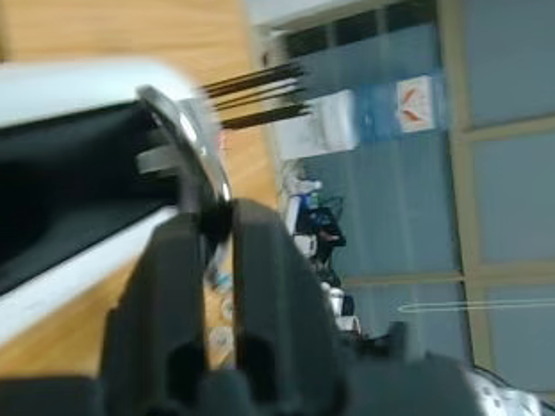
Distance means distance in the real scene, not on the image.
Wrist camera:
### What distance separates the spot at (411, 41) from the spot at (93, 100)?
approximately 212.2 centimetres

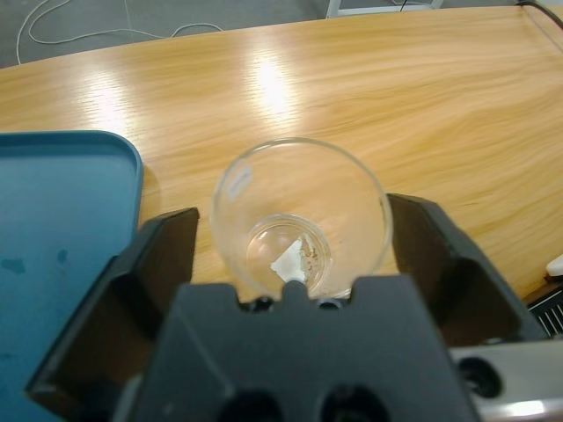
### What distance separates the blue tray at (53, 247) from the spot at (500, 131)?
approximately 38.0 centimetres

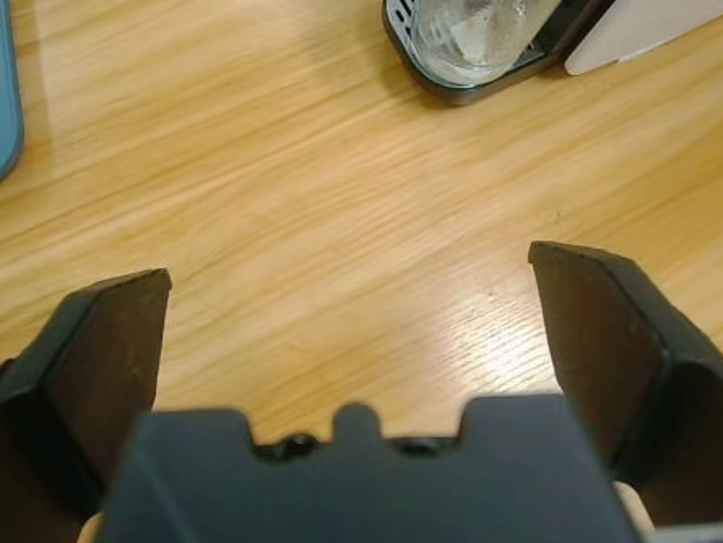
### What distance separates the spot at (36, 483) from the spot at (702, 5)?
approximately 39.6 centimetres

